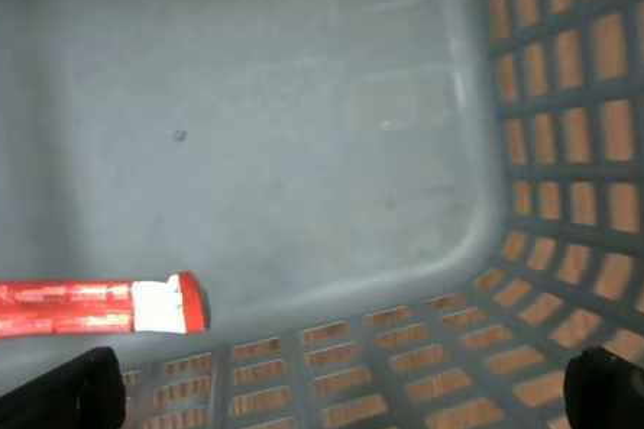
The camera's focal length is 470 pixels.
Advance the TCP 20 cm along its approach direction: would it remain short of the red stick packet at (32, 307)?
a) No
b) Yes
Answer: a)
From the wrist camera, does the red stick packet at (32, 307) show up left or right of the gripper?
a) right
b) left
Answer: b)
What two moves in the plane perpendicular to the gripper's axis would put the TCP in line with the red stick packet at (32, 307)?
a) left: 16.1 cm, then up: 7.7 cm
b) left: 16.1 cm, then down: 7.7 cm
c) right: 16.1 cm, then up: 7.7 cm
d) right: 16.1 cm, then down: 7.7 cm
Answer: b)
